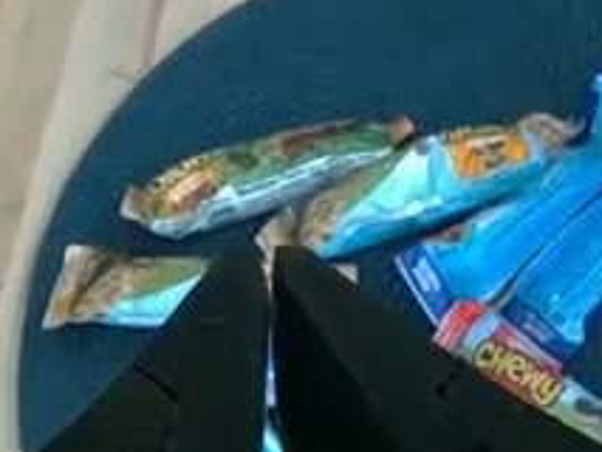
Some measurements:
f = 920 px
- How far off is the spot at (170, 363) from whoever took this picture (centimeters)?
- Its depth is about 7.5 cm.
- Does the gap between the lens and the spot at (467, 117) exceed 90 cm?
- no
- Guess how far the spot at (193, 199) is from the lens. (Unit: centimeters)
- Somewhere near 39.6 cm.
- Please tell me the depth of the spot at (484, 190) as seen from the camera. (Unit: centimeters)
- Around 38.7 cm.
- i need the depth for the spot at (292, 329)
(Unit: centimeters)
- Its depth is about 8.9 cm.
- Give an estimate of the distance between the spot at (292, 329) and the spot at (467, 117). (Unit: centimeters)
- 33.9 cm
